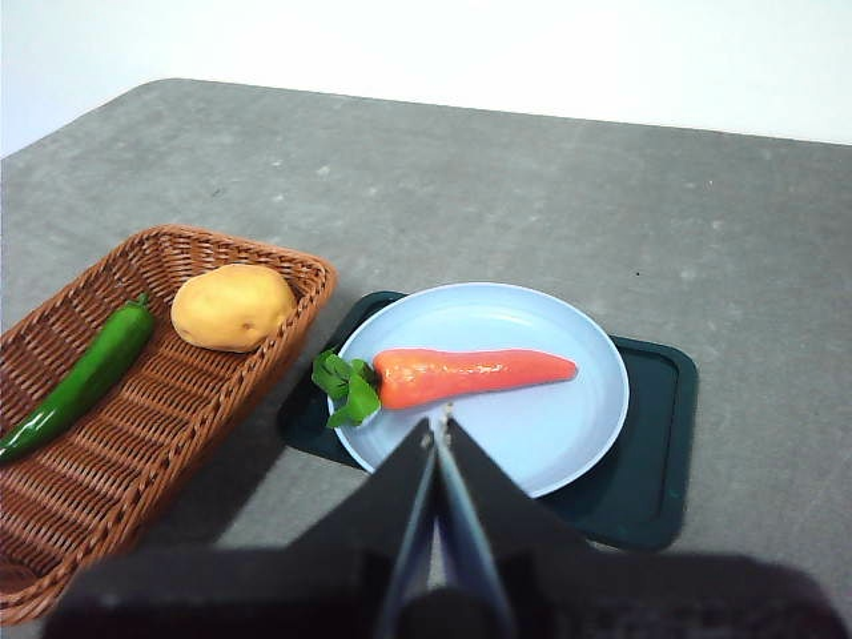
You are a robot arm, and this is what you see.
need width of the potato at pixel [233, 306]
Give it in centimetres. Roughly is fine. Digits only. 9
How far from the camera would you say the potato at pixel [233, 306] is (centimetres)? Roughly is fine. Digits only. 42
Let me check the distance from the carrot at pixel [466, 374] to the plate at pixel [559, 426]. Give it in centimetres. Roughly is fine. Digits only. 7
